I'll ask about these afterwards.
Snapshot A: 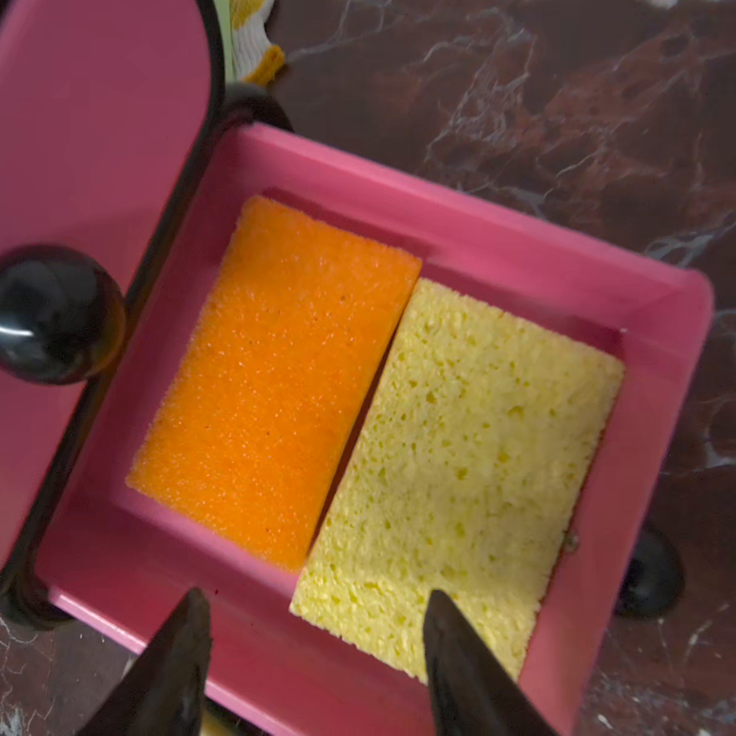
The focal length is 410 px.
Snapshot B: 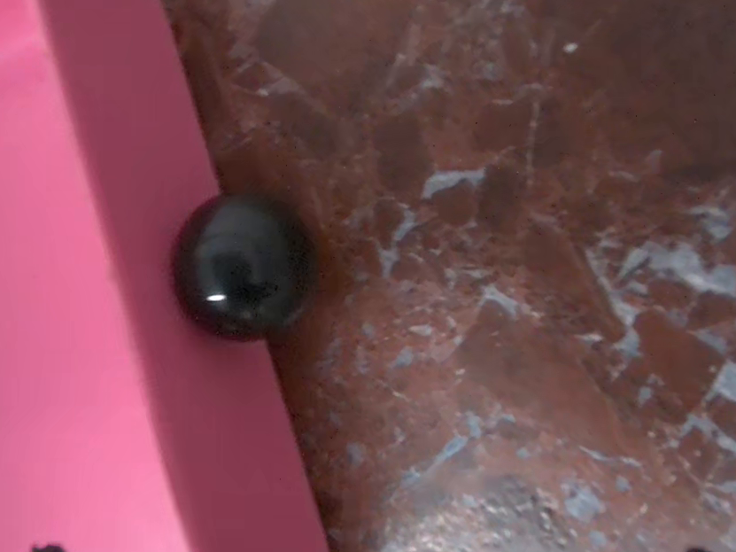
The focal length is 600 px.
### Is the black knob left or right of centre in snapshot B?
left

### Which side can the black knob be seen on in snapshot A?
left

